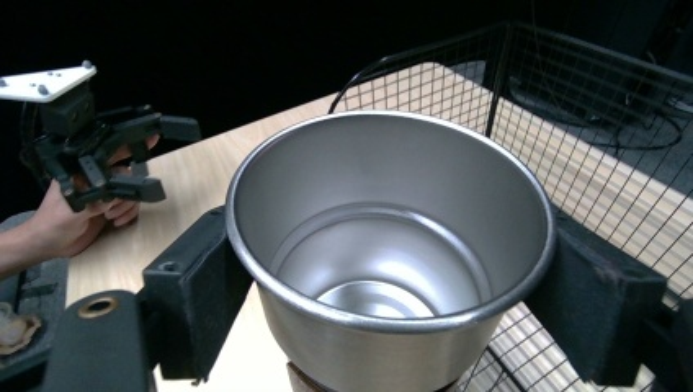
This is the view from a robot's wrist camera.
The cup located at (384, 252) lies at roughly 139 mm from the camera.
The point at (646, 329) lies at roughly 62 mm from the camera.
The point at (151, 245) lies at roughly 391 mm from the camera.
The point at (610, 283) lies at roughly 63 mm from the camera.
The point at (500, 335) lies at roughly 284 mm from the camera.
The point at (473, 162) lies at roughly 104 mm from the camera.
